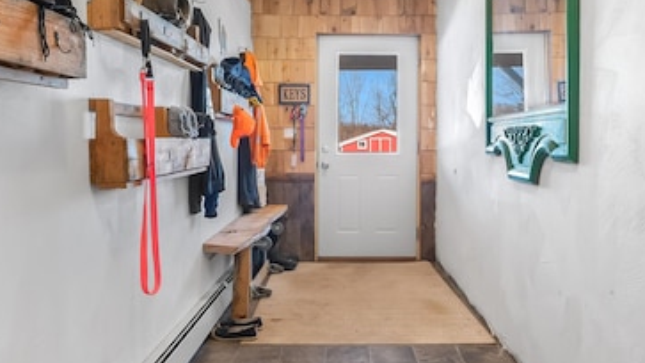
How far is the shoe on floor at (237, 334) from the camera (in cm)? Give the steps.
Edge pixels: (211, 334), (258, 333)
Physical size ≈ 25.8 cm
Size in pixels = sqrt((258 - 211)^2 + (334 - 333)^2) = 47 px
Focal length ≈ 510 px
Distance from the camera = focal length * physical size / size in pixels = 510 * 25.8 / 47 = 280.0 cm
